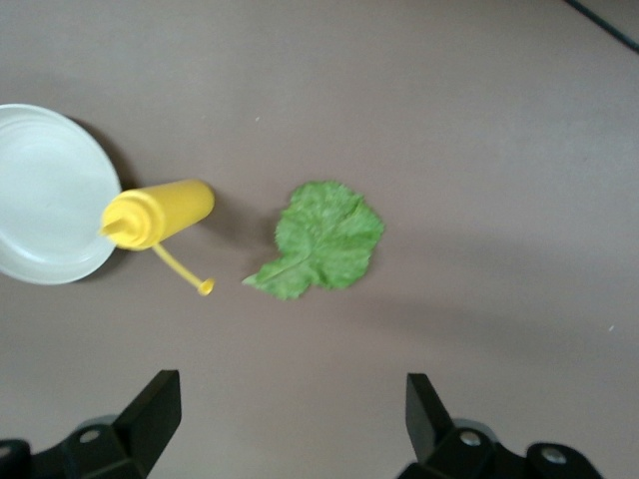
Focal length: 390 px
Quick one: fingertip distance to the beige plate seen at (45, 194)? (in meters) Answer in JSON. -> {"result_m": 0.428}
